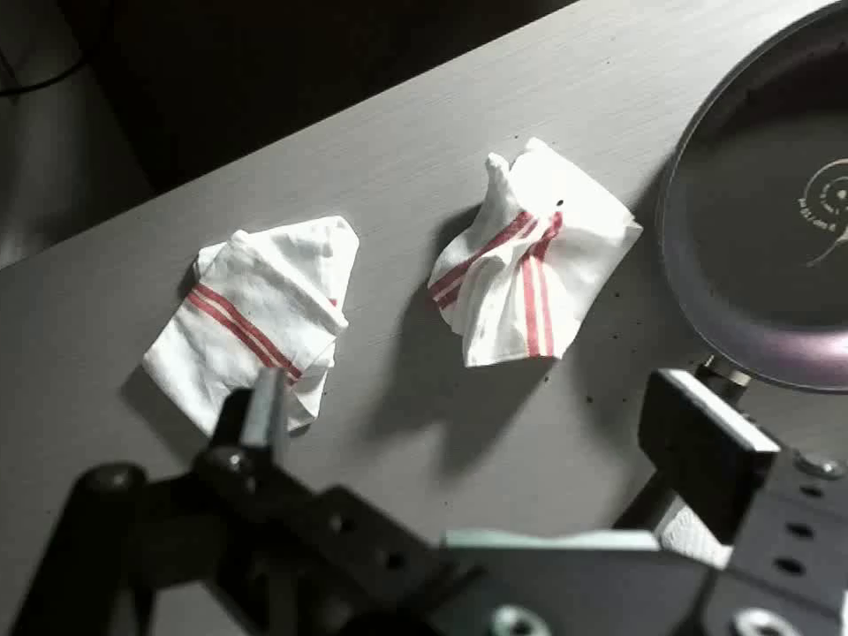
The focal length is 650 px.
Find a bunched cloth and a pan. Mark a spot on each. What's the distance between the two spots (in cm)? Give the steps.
Bunched cloth: pixel (529, 269), depth ≈ 55.4 cm
Pan: pixel (778, 220), depth ≈ 55.1 cm
Difference across the image ≈ 21.5 cm
Depth difference = 55.4 - 55.1 = 0.3 cm
Straight-line distance = √(difference across the image² + depth difference²) = √(21.5² + 0.3²) = 21.5 cm
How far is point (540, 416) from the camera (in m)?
0.649
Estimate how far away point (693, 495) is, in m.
0.138
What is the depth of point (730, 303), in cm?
57.6
